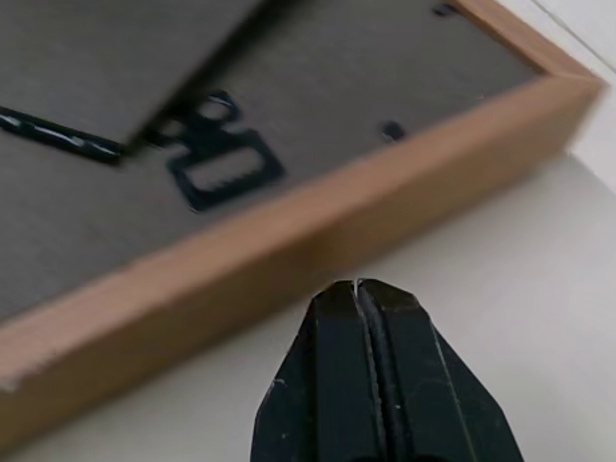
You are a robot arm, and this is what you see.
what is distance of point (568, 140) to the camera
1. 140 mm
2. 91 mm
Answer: 1
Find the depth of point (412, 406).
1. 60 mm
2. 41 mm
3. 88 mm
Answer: 1
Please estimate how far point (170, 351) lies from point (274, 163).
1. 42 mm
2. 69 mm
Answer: 1
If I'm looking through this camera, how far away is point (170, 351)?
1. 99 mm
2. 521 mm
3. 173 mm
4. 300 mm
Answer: 1
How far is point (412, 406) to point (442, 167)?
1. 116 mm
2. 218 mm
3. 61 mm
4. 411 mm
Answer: 3
